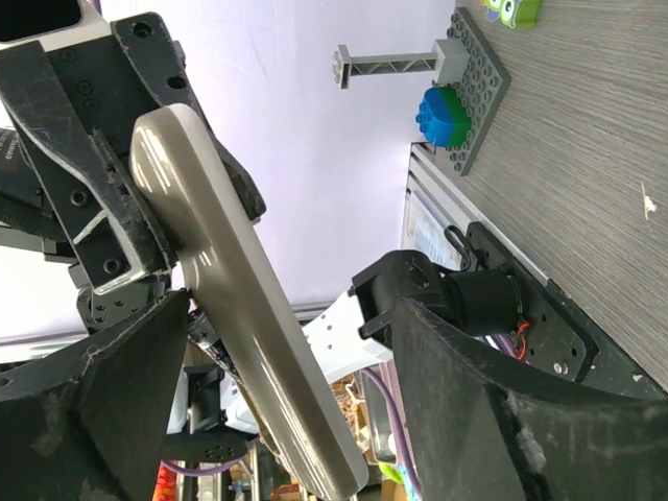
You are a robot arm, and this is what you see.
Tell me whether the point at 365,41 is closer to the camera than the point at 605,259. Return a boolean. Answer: false
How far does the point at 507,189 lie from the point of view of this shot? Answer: 17.6 inches
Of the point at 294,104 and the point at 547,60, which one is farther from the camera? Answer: the point at 294,104
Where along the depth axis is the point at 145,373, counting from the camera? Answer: 4.0 inches
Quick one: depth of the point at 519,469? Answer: 2.6 inches
